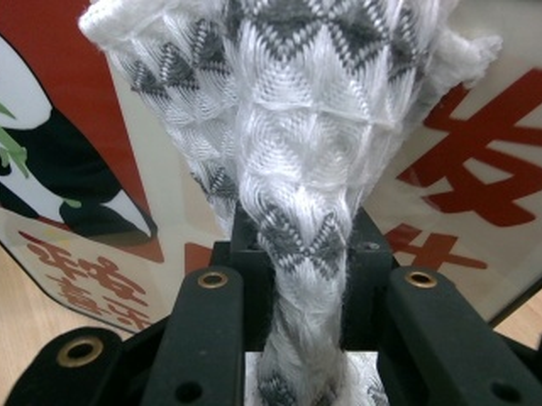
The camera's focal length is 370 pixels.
### Any idea how far the board at x=498, y=170 is from the cloth at x=305, y=102, in metres? Just the number.
0.065

### So how far away from us is the spot at pixel x=251, y=301 in this picture, in metres? Just the number.
0.079

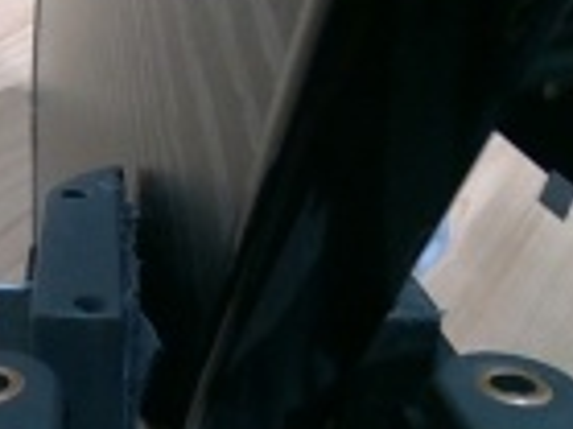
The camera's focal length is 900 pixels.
### Any idea how far the spot at pixel x=55, y=402 is from the spot at pixel x=166, y=381, in metres? Just the number.
0.020

### So how far away from us is the spot at pixel x=166, y=381 in this picture, in metres? Just the number.
0.090

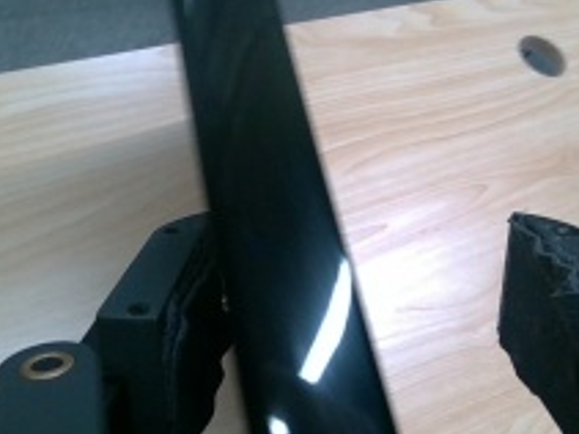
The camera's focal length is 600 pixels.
### Any idea how far the spot at pixel x=86, y=254 is from the spot at pixel x=371, y=190, in metres? Just the number.
0.198

### So how far away from us is the spot at pixel x=86, y=254 in this picture, in metres? Just the number.
0.355

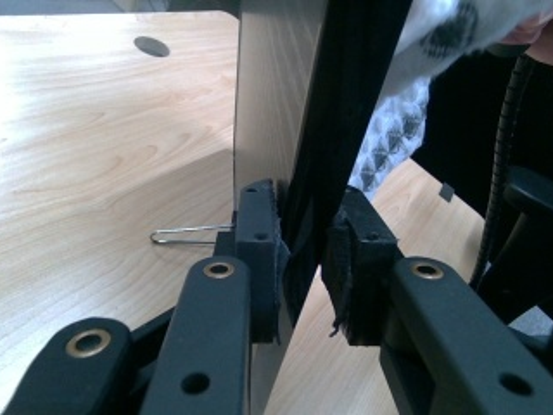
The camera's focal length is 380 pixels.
### Any idea how far the spot at pixel x=208, y=313 is from the light wooden table at x=50, y=173, in metres? Just the number.
0.310

### So how far away from us is the spot at pixel x=453, y=239 in this picture, in metres? Just the number.
0.521

